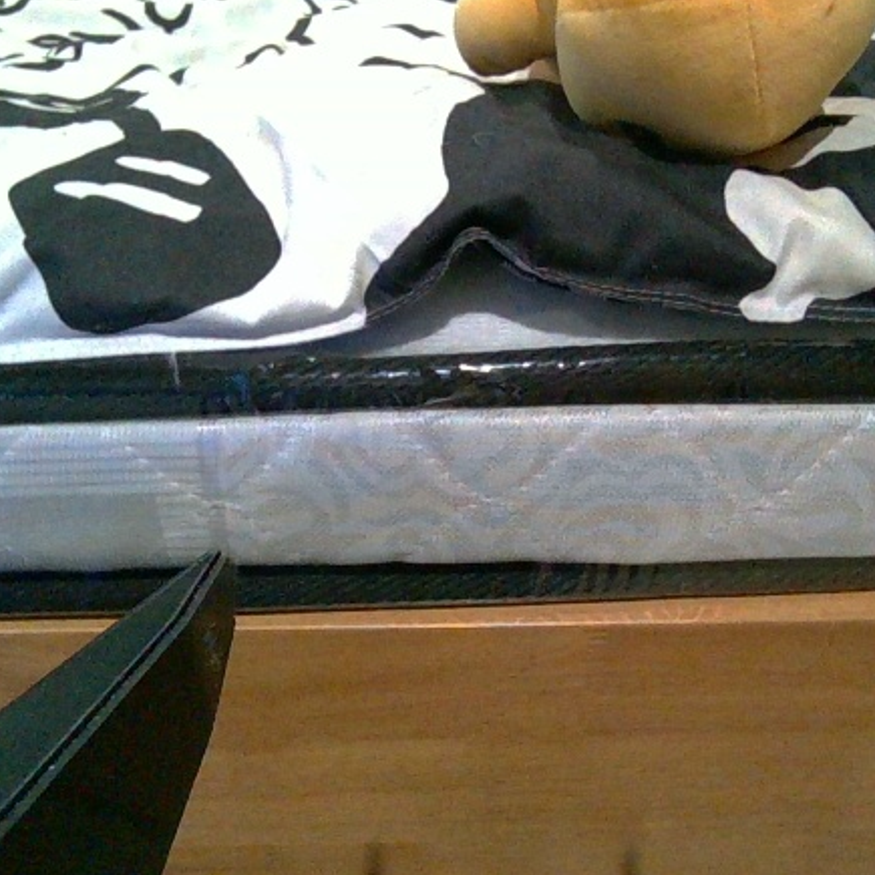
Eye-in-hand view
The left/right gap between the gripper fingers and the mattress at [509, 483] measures 0.3 centimeters left.
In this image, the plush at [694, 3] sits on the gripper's right.
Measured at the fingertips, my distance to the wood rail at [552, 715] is 18.0 centimeters.
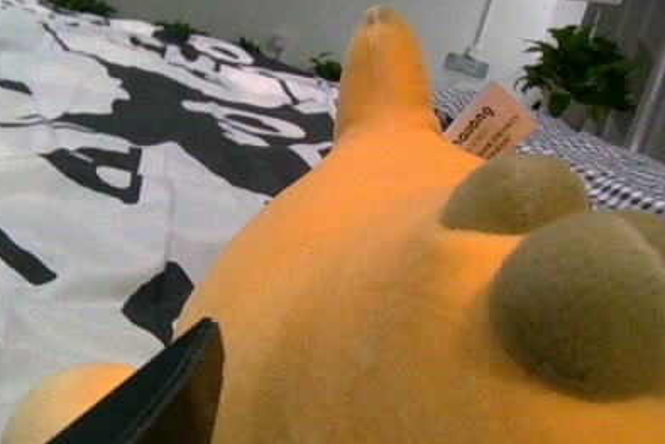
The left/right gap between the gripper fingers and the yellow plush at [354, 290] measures 1.7 centimeters left.
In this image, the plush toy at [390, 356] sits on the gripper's left.
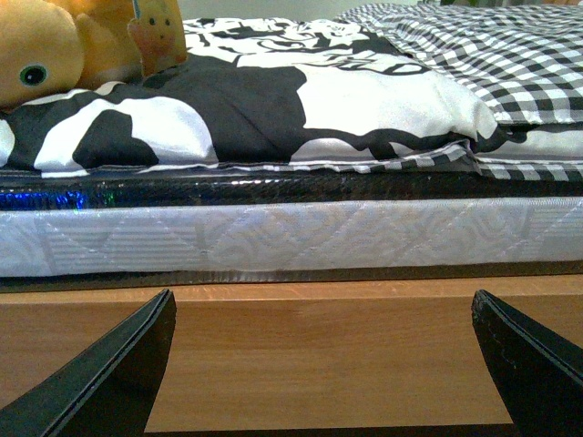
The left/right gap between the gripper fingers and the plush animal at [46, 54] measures 18.1 centimeters left.
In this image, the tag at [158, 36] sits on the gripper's left.
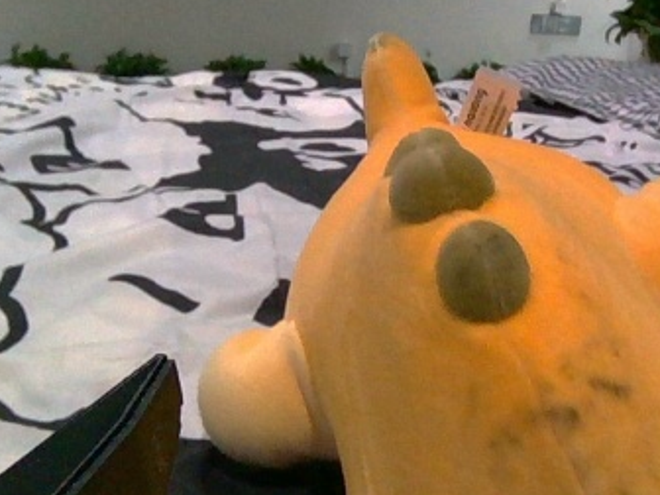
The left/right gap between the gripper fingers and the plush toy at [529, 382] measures 0.9 centimeters right.
